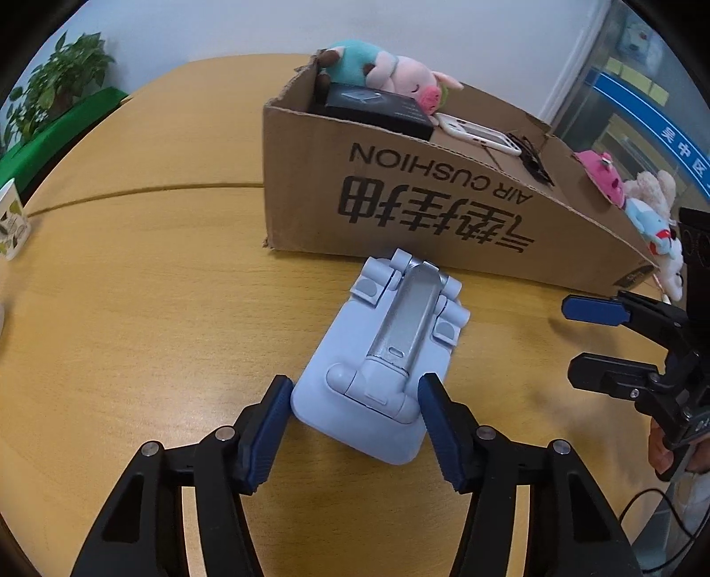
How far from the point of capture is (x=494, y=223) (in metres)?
0.14

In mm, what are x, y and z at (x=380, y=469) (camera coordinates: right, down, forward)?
(12, 79, 116)

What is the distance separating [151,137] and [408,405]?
14.85 inches

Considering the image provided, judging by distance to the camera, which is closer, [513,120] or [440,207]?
[440,207]

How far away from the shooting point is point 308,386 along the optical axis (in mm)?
111

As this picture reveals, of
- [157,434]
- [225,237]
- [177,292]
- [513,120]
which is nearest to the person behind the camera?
[157,434]

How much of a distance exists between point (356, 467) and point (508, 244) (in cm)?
15.9

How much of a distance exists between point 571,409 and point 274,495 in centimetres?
21.0

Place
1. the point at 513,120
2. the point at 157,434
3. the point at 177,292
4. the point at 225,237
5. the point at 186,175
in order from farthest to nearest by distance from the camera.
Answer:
the point at 513,120 > the point at 186,175 > the point at 225,237 > the point at 177,292 > the point at 157,434

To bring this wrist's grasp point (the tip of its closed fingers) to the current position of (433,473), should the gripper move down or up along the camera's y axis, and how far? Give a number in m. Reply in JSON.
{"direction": "down", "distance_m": 0.051}

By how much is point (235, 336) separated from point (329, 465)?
8.1cm

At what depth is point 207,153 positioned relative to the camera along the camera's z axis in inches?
8.01

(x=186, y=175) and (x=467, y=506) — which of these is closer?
(x=467, y=506)

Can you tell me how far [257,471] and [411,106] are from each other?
316 mm

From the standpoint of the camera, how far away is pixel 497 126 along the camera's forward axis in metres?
0.37

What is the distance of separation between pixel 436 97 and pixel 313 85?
160mm

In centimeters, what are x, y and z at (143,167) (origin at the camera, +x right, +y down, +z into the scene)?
(-21.2, -13.9, 18.2)

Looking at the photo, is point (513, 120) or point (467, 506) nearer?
point (467, 506)

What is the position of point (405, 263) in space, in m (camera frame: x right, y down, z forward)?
(0.027, -0.024, 0.147)

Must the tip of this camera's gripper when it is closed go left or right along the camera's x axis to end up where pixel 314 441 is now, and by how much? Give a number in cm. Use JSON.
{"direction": "left", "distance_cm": 1.9}

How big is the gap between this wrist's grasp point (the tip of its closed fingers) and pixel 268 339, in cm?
4.9

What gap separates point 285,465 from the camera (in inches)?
4.29

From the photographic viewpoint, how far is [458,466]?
6.5cm

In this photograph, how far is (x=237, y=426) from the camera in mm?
79

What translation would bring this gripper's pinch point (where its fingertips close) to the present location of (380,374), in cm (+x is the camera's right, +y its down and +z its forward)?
(1.0, -0.6, -1.7)

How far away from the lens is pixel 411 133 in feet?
0.69

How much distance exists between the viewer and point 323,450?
0.12 metres
